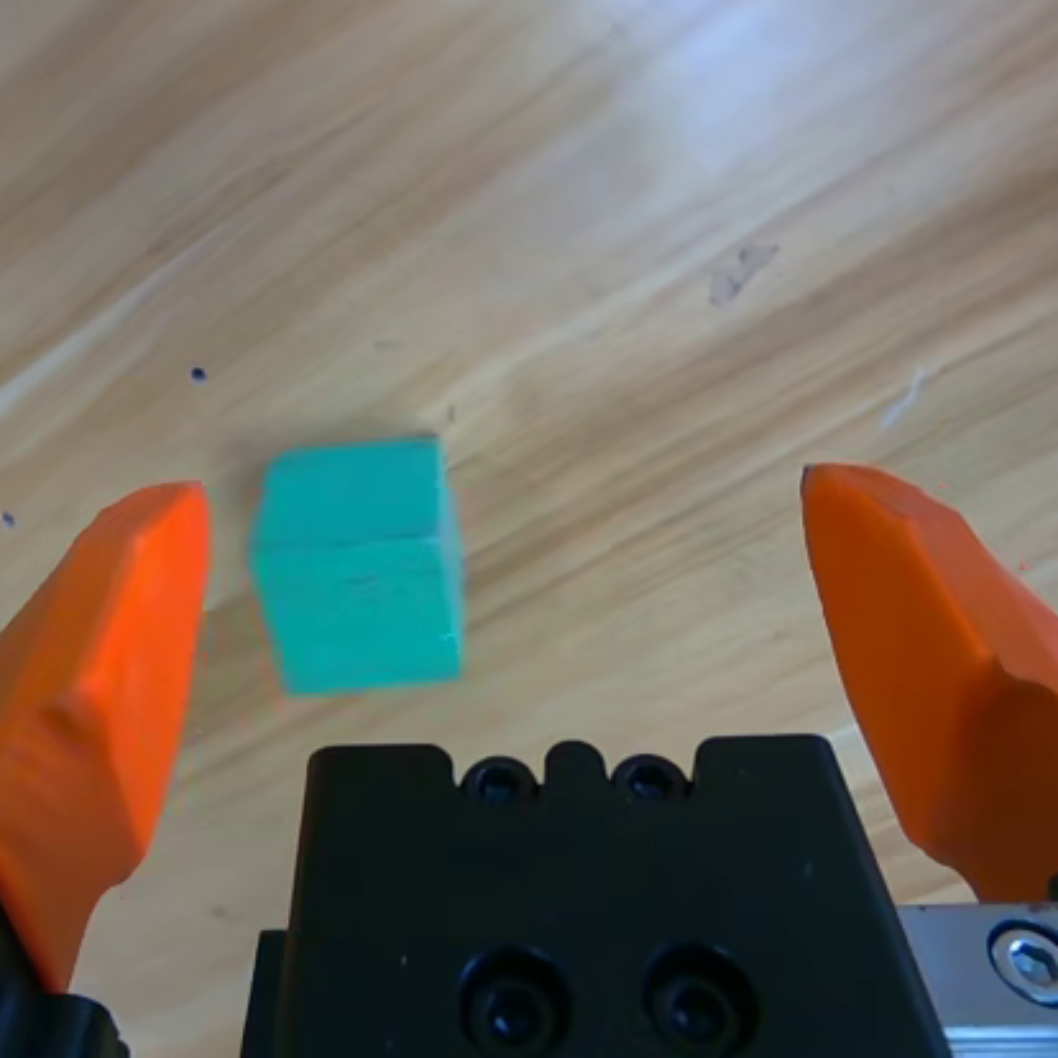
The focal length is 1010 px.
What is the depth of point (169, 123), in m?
0.199
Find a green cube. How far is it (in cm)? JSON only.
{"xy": [353, 550], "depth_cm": 20.6}
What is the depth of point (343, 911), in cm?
6.5
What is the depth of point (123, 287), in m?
0.218
